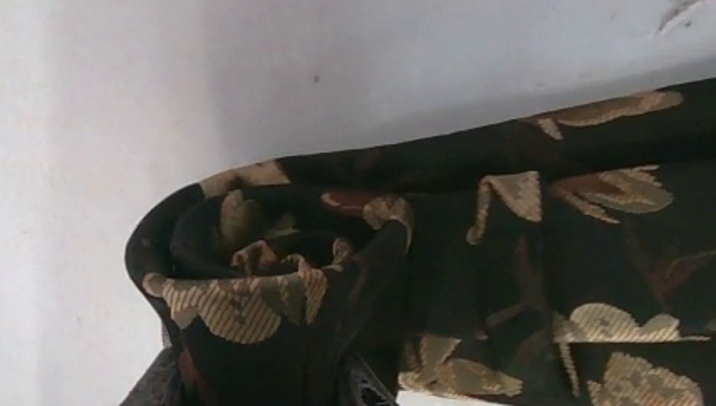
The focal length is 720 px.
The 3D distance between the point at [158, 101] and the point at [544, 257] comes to 11 centimeters.
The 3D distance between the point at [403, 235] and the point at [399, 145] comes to 3 centimeters.
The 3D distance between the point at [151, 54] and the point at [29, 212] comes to 8 centimeters.
